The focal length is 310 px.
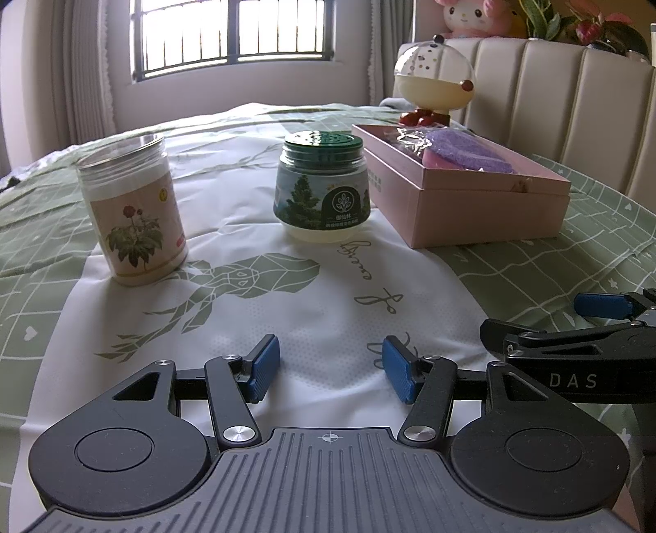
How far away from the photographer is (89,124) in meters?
1.38

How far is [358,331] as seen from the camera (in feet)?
0.57

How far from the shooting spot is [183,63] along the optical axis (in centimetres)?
152.8

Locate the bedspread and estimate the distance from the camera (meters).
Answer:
[328, 287], 0.203 meters

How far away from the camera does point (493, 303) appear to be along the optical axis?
0.19 metres

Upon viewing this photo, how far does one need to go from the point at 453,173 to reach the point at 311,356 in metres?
0.16

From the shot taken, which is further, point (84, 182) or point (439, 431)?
point (84, 182)

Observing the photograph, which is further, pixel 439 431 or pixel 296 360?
pixel 296 360

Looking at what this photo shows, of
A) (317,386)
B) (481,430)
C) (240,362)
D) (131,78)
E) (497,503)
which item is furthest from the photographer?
(131,78)

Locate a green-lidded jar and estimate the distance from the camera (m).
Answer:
(322, 187), 0.225 m

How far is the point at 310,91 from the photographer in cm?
182.7

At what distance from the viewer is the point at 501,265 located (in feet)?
0.75

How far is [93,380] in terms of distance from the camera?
12.9 cm

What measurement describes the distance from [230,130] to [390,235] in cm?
59.5

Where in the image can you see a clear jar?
[133,211]

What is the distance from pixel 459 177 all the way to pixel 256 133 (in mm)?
543

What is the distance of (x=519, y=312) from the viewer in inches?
7.27

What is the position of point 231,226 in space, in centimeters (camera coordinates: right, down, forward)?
(-9.0, -4.2, 27.1)

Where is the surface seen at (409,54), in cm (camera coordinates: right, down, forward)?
(21.0, -56.7, 63.9)

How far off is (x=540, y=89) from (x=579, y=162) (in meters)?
0.21
